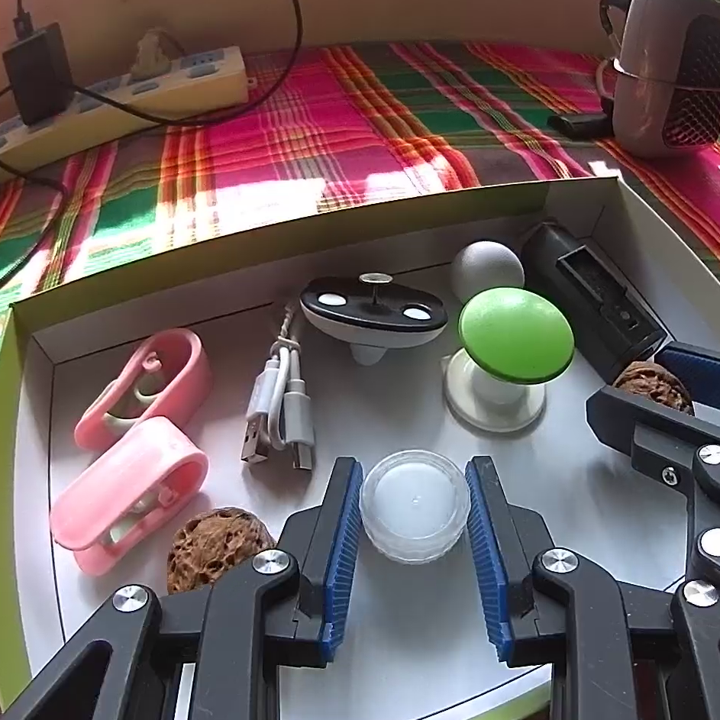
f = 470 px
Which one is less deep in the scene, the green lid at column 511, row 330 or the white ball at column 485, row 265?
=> Pretty sure it's the green lid.
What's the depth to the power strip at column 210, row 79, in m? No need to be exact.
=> Its depth is about 0.25 m.
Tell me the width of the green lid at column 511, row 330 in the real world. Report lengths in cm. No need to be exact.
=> I'd say 3 cm.
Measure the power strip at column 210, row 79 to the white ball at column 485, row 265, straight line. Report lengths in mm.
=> 239 mm
